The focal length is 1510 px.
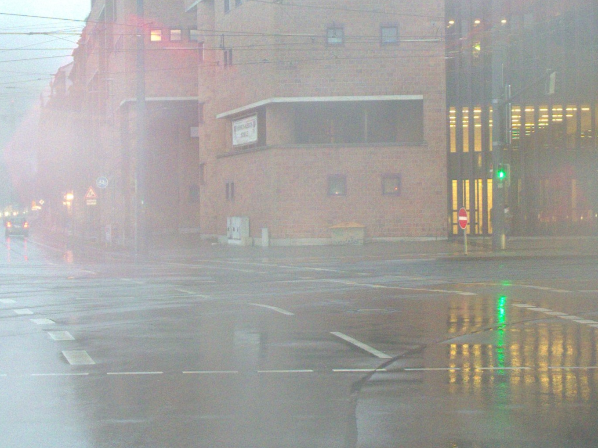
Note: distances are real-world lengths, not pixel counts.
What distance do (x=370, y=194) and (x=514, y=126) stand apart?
10.0m

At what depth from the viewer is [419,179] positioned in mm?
66548

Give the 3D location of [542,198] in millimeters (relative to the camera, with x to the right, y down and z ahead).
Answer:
(10503, -1090, 65177)

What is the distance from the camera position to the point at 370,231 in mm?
65252

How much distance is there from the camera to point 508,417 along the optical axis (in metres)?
10.9

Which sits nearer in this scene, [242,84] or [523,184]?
[523,184]

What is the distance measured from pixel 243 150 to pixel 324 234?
11.5 meters

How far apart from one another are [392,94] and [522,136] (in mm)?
9713

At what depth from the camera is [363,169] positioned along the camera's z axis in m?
66.6

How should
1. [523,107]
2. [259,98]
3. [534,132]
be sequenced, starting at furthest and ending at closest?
[259,98], [534,132], [523,107]

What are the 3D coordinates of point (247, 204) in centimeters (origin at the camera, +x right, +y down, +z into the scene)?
(-258, -99, 7491)

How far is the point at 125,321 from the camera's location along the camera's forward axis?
78981mm

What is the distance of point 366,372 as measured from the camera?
46.3ft

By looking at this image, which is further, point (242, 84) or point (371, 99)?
point (242, 84)

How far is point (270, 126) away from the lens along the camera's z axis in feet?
230

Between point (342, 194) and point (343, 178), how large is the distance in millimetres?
689

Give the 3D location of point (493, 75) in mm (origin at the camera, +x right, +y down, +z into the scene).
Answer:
(8536, -6488, 66169)

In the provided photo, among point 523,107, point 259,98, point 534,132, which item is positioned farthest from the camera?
point 259,98

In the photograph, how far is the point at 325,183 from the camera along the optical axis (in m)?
66.7

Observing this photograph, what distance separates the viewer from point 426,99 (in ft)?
223

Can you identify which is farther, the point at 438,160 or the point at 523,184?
the point at 438,160

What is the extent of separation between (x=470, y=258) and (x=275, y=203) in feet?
90.6

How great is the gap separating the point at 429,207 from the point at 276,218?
717 cm
